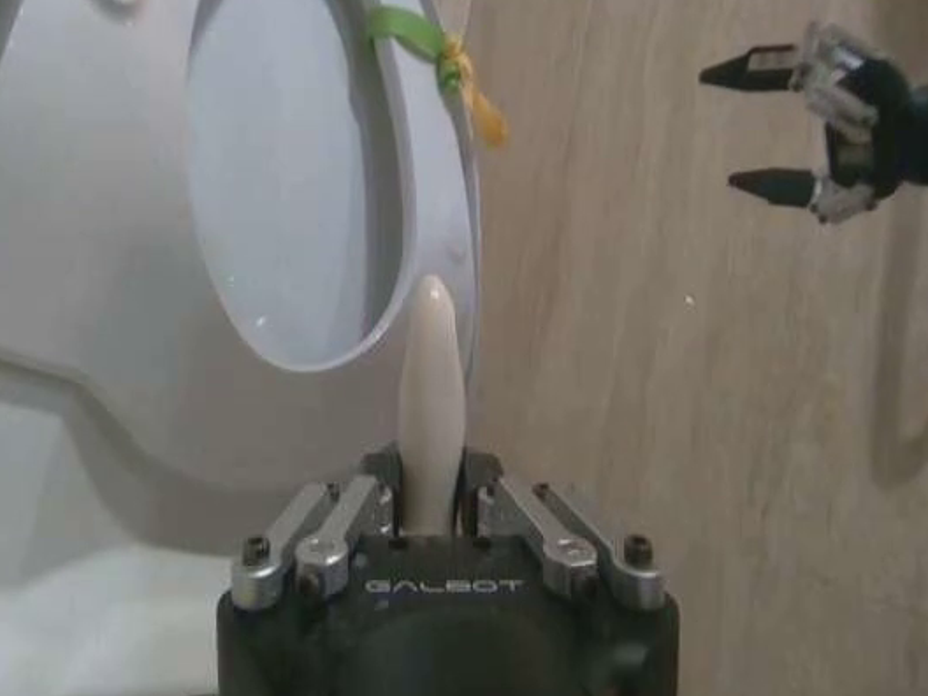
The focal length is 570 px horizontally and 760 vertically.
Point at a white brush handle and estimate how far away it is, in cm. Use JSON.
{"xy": [435, 399], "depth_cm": 17.9}
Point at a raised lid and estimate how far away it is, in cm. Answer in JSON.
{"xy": [69, 197], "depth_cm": 28.7}
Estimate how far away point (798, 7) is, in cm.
70.5
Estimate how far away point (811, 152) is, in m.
0.662
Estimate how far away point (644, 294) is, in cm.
74.6
